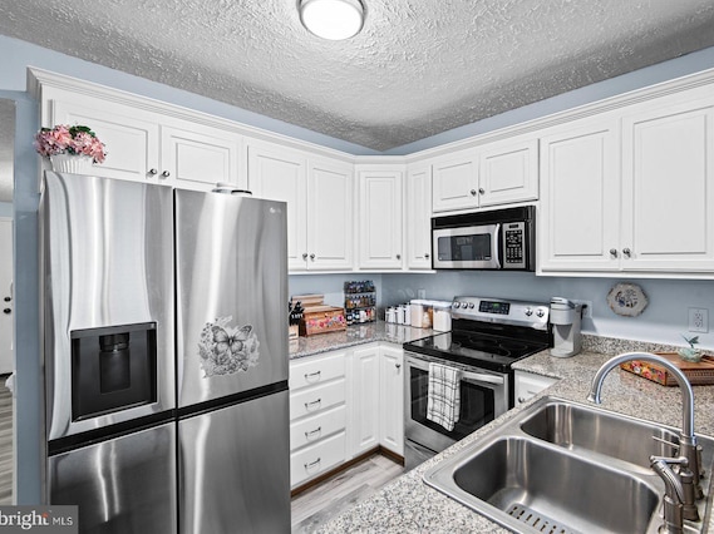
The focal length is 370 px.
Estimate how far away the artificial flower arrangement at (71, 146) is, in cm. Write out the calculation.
Edge pixels: (35, 138), (105, 146)
True size ~ 28.3 cm
Size in the image = sqrt((105 - 35)**2 + (146 - 138)**2) = 70 px
Distance = focal length * true size / size in the image = 370 * 28.3 / 70 = 149.6 cm
